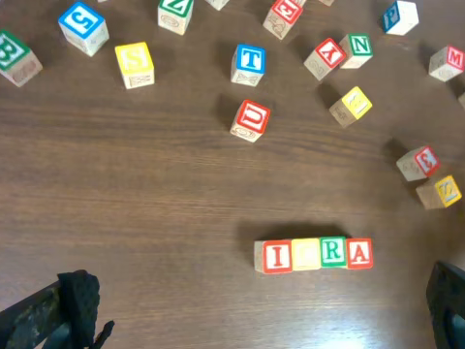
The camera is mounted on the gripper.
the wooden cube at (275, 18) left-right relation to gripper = right
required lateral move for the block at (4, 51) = left
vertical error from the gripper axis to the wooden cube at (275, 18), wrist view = 7.5 cm up
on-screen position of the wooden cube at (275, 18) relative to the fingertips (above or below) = above
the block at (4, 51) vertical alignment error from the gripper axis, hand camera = 4.9 cm up
